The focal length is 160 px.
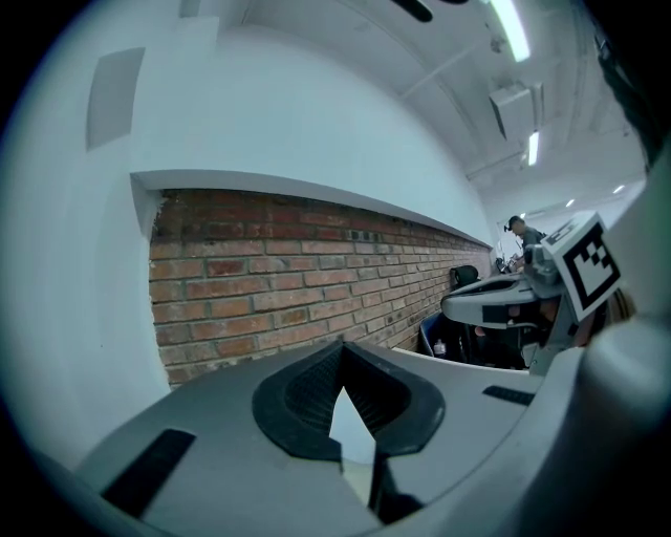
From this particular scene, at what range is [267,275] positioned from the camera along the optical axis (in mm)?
478

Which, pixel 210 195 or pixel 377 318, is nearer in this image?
pixel 210 195

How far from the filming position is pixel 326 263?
59.6 centimetres

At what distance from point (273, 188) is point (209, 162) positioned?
0.194 m

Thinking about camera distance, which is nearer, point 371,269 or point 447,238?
point 371,269

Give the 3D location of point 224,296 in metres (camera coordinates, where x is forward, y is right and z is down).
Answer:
(0.397, -0.325, 0.085)

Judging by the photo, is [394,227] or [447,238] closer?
[394,227]

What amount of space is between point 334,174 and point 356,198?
13.1 cm

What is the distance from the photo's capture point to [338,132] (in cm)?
52.3

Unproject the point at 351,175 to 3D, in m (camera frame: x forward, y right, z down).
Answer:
(0.524, 0.051, -0.329)

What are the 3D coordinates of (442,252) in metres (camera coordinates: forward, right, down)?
(1.216, 0.906, -0.126)

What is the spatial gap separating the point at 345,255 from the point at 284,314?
0.329 meters

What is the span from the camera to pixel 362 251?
0.702 m

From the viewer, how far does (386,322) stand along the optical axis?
2.357ft

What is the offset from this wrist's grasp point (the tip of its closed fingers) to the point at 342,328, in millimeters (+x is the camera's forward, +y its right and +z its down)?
(478, 10, 187)

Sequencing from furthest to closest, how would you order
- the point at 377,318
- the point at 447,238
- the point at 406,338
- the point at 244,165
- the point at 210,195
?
the point at 447,238
the point at 406,338
the point at 377,318
the point at 210,195
the point at 244,165

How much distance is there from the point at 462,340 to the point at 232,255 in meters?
1.082

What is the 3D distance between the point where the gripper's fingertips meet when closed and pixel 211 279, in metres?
0.460

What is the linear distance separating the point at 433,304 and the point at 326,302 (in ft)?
2.748

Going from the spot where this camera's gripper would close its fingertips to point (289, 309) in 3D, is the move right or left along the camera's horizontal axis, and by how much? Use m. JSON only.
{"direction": "left", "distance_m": 0.164}

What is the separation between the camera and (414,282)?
894mm

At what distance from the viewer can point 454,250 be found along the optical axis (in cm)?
141.1

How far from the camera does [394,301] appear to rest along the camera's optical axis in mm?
770

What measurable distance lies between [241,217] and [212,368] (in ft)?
1.533

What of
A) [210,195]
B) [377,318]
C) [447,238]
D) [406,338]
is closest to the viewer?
[210,195]

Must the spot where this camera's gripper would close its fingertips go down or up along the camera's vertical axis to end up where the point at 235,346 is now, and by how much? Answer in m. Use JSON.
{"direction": "down", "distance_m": 0.180}

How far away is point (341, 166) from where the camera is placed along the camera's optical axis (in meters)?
0.504
